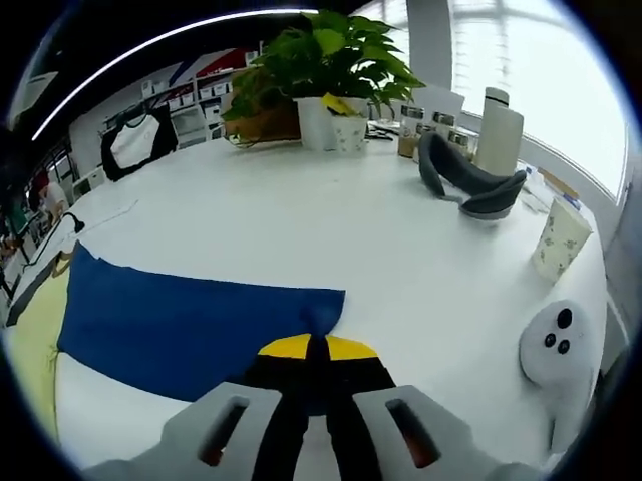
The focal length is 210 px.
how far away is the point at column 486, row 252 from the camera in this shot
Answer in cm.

approximately 17.3cm

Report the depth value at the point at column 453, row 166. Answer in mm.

approximately 279mm

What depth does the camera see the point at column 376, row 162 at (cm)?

approximately 38.1cm

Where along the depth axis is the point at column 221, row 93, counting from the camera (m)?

approximately 3.358m

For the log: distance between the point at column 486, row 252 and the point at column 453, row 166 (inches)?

approximately 6.9in

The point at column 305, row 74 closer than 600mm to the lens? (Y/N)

Y

